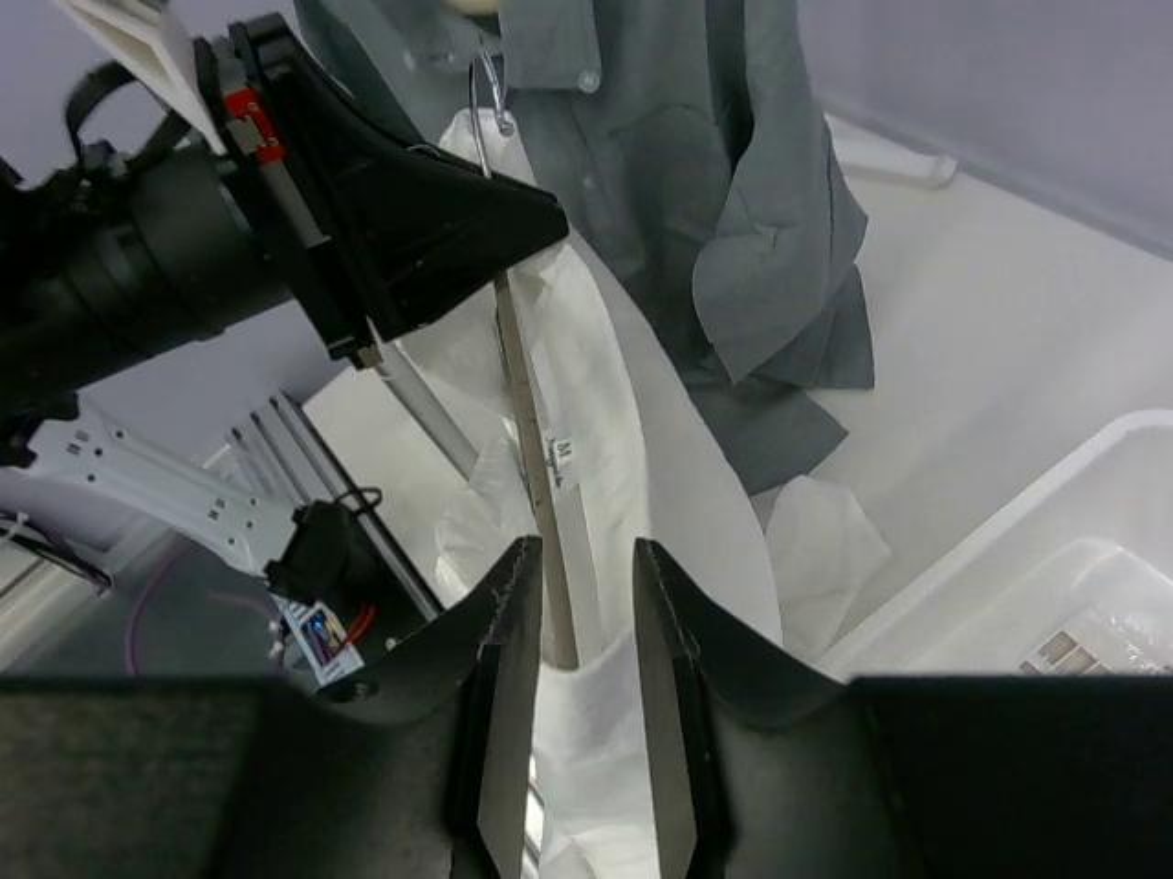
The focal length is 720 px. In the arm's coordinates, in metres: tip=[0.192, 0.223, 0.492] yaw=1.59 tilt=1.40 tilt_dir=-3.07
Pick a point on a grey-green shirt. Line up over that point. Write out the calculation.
Grey-green shirt: pixel (734, 202)
Spot straight below the gripper: (772, 770)
Error right in the image ≈ 0.038 m (measured parallel to the ground, though from here the point appears left of the landing spot)
Error up in the image ≈ 0.298 m
Image right, in the arm's axes = (cos(yaw), sin(yaw)) = (cos(1.59), sin(1.59)) = (-0.019, 1.000)
Image up, in the arm's axes = (-sin(yaw), cos(yaw)) = (-1.000, -0.019)
Move = error right · image right + error up · image up = 0.038 · (-0.019, 1.000) + 0.298 · (-1.000, -0.019) = (-0.299, 0.032) m
New position = tip + move = (0.192, 0.223) + (-0.299, 0.032) = (-0.107, 0.255) m
Distance to move = √((-0.299)² + 0.032²) = 0.301 m
Already lined up (within 0.02 m)? 0.301 ≥ 0.02, so no
